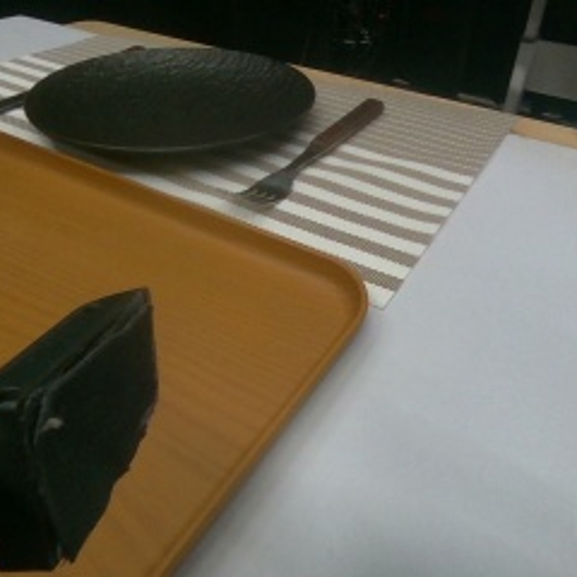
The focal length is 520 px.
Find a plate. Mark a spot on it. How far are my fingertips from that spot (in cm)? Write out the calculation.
Where the fingertips would meet: at (367, 318), depth ≈ 11.2 cm
Plate: at (159, 99), depth ≈ 41.3 cm
Ahead = object depth - fingertip depth = 41.3 - 11.2 = 30.1 cm
Right of the fingertips ≈ -14.0 cm
Down from the fingertips ≈ -15.6 cm
Straight-line distance = √(ahead² + right² + down²) = √(30.1² + (-14.0)² + (-15.6)²) = 36.7 cm
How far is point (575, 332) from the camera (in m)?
0.243
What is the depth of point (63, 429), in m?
0.063
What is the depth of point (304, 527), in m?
0.168
